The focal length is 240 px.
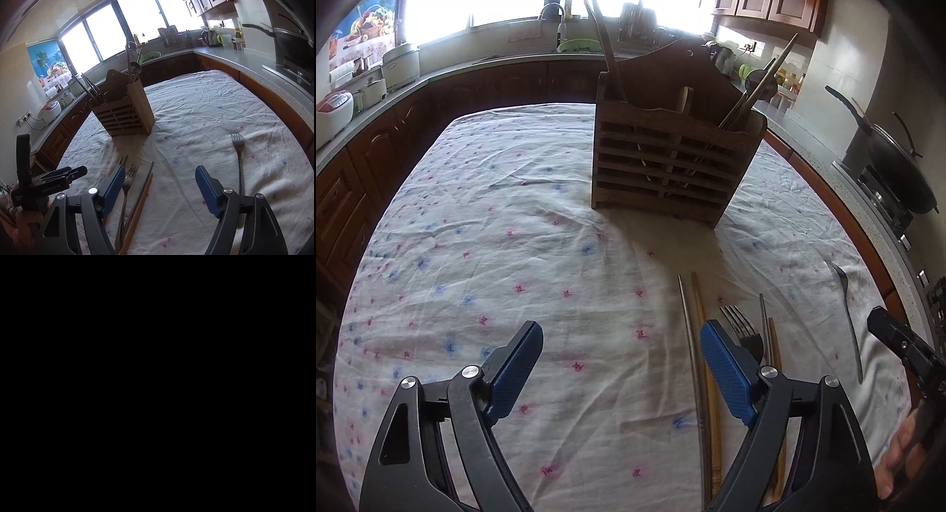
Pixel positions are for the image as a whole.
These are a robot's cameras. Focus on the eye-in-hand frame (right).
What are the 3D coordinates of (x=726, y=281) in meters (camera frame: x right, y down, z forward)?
(0.101, 0.021, 0.215)

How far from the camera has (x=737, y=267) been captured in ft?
0.749

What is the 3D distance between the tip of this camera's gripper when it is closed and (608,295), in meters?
0.061

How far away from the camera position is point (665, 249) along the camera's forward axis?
0.228m

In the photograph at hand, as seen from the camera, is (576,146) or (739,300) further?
(576,146)

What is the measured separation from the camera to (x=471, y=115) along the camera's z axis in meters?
0.393

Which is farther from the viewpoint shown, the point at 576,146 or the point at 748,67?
the point at 748,67

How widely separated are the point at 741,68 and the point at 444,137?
1374mm

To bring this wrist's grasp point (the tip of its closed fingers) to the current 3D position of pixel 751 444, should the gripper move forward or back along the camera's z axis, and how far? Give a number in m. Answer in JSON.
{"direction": "back", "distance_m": 0.090}

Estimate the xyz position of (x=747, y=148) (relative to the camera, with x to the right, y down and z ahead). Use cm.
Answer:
(11.5, -9.9, 17.9)

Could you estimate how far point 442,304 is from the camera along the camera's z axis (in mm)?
160

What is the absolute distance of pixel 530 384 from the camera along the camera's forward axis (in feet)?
0.460

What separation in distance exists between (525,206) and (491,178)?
0.081 m

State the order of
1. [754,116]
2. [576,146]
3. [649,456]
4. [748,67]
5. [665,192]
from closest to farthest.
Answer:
1. [649,456]
2. [754,116]
3. [665,192]
4. [576,146]
5. [748,67]

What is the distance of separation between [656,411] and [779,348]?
12.9 centimetres

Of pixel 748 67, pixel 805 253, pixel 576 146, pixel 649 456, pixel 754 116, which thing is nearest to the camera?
pixel 649 456

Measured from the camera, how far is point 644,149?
0.648 feet

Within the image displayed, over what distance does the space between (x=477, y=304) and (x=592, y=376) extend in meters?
0.105

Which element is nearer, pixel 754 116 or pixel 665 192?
pixel 754 116

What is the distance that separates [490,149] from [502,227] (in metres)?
0.181

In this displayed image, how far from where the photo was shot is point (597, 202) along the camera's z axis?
9.97 inches

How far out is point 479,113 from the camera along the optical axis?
395mm

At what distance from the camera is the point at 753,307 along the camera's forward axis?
20.1cm

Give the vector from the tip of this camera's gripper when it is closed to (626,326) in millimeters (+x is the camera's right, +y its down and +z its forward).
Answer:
(6, 16, 46)

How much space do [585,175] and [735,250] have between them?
19.4 cm

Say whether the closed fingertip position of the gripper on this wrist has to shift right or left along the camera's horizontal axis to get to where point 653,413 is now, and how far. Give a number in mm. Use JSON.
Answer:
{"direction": "right", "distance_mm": 24}

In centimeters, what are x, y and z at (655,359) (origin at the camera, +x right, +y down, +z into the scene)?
(2.6, 7.3, 16.3)
